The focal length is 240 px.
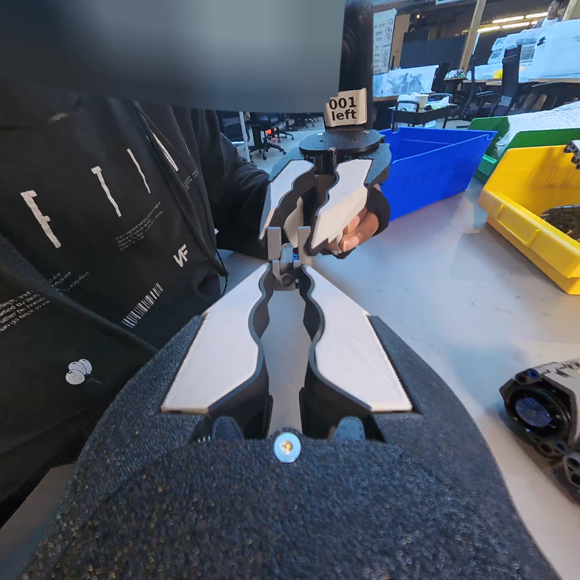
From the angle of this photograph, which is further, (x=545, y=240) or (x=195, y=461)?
(x=545, y=240)

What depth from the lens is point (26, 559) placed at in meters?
0.136

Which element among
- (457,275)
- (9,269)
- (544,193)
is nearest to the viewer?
(9,269)

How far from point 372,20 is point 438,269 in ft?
0.829

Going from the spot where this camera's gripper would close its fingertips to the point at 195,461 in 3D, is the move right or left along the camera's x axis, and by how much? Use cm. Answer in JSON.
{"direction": "left", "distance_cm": 1.9}

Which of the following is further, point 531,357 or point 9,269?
point 531,357

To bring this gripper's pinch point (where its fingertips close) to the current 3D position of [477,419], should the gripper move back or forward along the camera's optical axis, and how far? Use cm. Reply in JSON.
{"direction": "forward", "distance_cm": 2.0}

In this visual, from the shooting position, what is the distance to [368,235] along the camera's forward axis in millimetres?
206

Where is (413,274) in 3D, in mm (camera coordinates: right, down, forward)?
(156, -20, 309)

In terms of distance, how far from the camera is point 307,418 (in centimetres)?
18.1

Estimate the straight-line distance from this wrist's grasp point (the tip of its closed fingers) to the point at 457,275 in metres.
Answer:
0.253

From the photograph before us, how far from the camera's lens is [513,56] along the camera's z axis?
2.237 m

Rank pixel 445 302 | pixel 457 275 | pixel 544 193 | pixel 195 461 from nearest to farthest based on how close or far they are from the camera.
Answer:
pixel 195 461 < pixel 445 302 < pixel 457 275 < pixel 544 193

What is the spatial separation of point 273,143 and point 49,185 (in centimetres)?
501.4

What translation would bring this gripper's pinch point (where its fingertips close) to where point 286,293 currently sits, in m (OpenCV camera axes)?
(-0.004, 0.019, 0.147)

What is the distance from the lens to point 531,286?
0.894ft

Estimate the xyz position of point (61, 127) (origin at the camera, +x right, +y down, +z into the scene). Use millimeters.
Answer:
(-142, -101, 151)

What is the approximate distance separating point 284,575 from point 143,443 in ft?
0.127

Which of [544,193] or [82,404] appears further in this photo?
[544,193]

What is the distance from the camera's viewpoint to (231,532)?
0.041 m

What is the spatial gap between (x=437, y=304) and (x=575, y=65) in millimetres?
4237

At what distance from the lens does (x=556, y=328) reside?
22.6 centimetres

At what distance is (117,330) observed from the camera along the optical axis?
6.57 inches

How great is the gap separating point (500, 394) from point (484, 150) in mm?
492

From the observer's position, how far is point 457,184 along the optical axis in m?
0.476

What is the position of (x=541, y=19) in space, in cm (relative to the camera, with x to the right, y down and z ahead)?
(442.1, -476.1, 427.8)

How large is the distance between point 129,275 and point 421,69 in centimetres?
298.4
